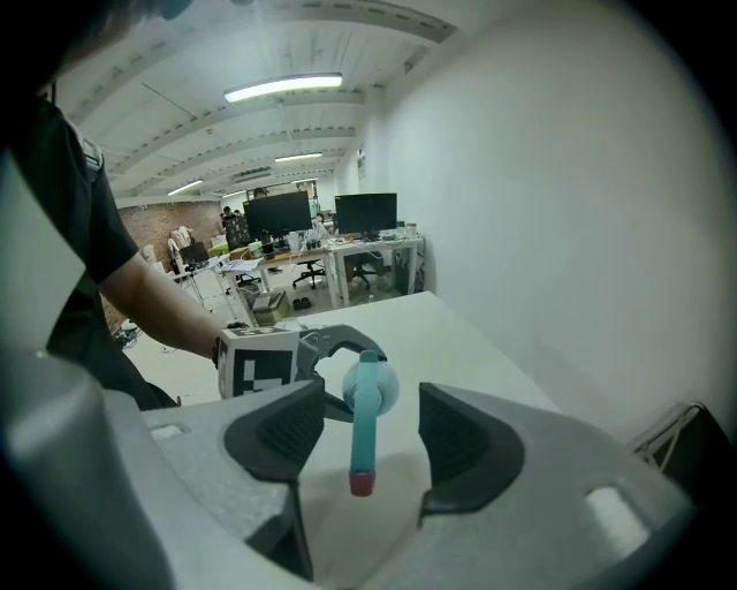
How far does the point at 378,206 lie from the point of view of this shot? Report lengths in cm. Digits only.
Answer:
152.7
please estimate depth for the point at 504,324
Report lengths in cm. Digits only.
Answer:
103.0
Identify the one closer to the camera: the point at 489,326 or the point at 325,186.
Answer:
point at 489,326
Between the point at 281,362 and the point at 470,239, what's closest to the camera?
Answer:
point at 281,362
How far does the camera sit from the point at 463,255? Report lengths in cm. Digits only.
Answer:
128.7
